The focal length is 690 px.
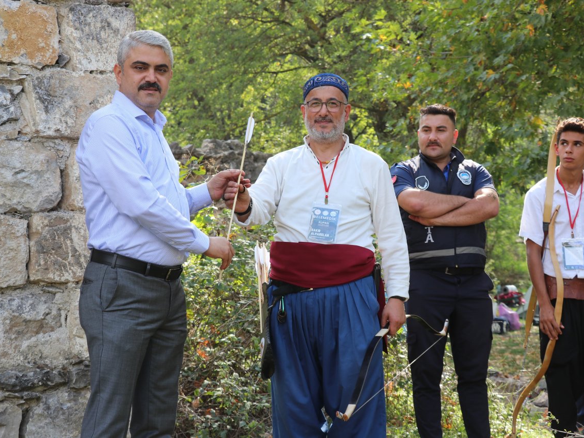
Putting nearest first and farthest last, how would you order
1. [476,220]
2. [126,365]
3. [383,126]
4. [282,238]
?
[126,365] < [282,238] < [476,220] < [383,126]

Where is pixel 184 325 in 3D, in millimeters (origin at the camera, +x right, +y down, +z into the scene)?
(-465, 461, 2962)

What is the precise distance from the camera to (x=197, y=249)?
2.70 m

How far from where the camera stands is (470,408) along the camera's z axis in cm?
385

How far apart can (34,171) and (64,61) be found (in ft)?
1.75

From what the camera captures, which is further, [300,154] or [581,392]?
[581,392]

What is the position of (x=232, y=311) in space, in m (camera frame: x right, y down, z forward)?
(-0.40, 0.63, 4.65)

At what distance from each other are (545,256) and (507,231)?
560 inches

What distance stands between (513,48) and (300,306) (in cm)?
470

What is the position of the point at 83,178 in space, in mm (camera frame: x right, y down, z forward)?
(-841, -162, 2750)

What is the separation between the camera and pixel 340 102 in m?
3.22

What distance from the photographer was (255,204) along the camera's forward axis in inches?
121

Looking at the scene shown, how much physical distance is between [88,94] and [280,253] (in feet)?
3.87

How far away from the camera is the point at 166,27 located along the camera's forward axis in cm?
1477

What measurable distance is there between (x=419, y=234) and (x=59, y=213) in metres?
1.97

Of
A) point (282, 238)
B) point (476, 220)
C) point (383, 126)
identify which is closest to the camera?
point (282, 238)

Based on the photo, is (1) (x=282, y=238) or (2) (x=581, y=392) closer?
(1) (x=282, y=238)

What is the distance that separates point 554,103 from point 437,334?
3700 mm

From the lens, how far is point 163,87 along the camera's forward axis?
2.91 m

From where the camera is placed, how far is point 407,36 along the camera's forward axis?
8595mm

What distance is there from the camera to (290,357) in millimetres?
3041

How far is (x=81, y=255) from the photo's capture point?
319 cm

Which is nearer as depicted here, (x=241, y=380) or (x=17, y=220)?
(x=17, y=220)
